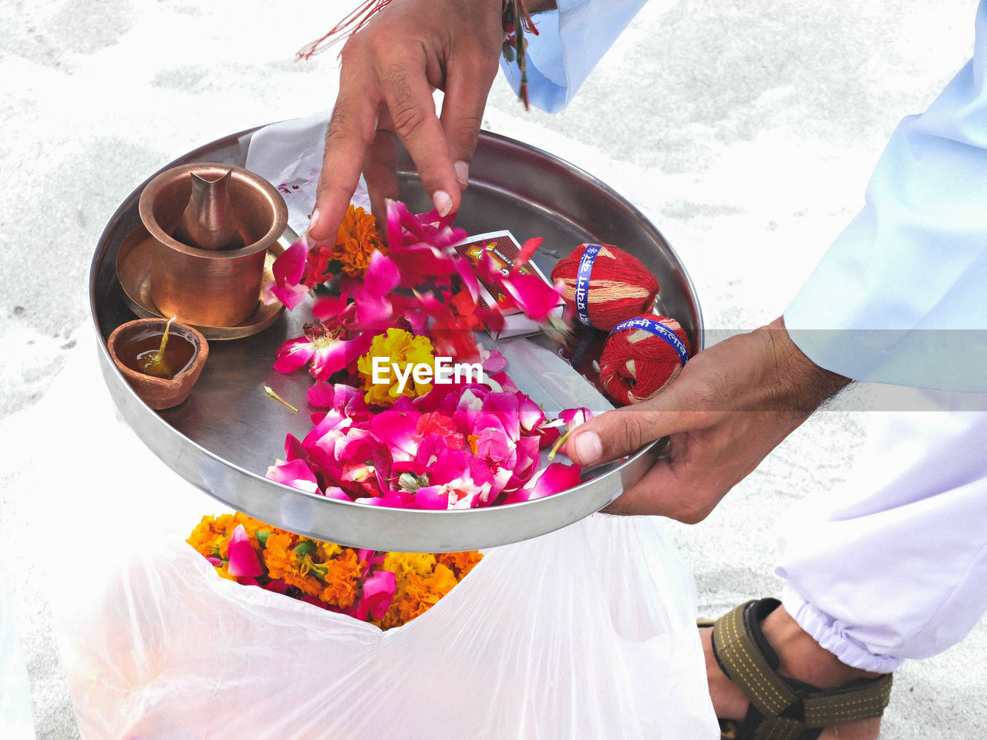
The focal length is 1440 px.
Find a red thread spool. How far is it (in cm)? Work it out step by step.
Position in the image: (607, 285)
Edge pixels: (554, 268), (654, 300)
Span in pixels = √((654 - 554)² + (300 - 268)²) = 105 px
Real span ≈ 5.1 cm
Distance from the camera = focal length · real span / span in pixels = 1440 · 5.1 / 105 = 69.9 cm
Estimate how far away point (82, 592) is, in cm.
73.8
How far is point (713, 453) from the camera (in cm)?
67.3
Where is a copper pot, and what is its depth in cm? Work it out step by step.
Position in the image: (210, 265)
Edge pixels: (200, 324), (220, 165)
Span in pixels = √((220 - 200)² + (324 - 165)²) = 160 px
Real span ≈ 7.7 cm
Distance from the camera = focal length · real span / span in pixels = 1440 · 7.7 / 160 = 69.3 cm
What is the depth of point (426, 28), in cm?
71.0
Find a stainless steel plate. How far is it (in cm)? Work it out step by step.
Position in the image: (243, 366)
Edge pixels: (149, 445), (672, 253)
Span in pixels = √((672 - 149)² + (445 - 253)²) = 557 px
Real span ≈ 26.0 cm
Distance from the camera = focal length · real span / span in pixels = 1440 · 26.0 / 557 = 67.2 cm
